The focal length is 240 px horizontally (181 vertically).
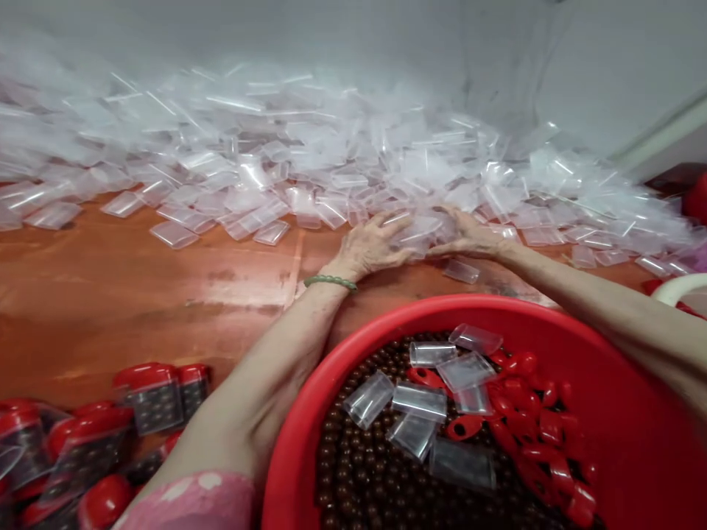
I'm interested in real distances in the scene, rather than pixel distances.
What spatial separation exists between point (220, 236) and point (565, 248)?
0.603 meters

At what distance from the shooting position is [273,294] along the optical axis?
327 millimetres

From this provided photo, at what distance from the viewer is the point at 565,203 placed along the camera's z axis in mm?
430

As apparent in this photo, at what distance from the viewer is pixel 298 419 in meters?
0.161

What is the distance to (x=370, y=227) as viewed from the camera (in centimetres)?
31.6

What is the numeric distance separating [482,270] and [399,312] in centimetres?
25.9

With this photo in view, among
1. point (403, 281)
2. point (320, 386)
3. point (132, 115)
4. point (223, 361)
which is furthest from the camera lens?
point (132, 115)

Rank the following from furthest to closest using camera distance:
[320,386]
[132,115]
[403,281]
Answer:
[132,115] → [403,281] → [320,386]

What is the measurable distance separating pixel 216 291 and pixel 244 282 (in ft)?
0.117

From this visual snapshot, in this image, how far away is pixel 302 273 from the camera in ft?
1.141

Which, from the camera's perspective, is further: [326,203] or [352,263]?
[326,203]

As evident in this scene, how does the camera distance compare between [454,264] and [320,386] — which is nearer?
[320,386]

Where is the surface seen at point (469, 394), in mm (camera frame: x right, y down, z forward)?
(125, 184, 244)

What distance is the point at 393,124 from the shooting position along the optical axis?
407 mm

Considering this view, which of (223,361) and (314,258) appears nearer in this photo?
(223,361)

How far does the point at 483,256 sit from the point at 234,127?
459mm

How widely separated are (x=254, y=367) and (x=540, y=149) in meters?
0.653

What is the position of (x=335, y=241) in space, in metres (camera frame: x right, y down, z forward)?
(-0.027, -0.050, 0.384)

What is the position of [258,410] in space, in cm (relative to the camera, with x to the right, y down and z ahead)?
(-7.3, 15.0, 18.7)

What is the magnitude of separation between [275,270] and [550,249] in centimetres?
48.9

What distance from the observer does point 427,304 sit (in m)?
0.205

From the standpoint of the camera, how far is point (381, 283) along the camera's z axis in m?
0.350

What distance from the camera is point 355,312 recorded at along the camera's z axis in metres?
0.322
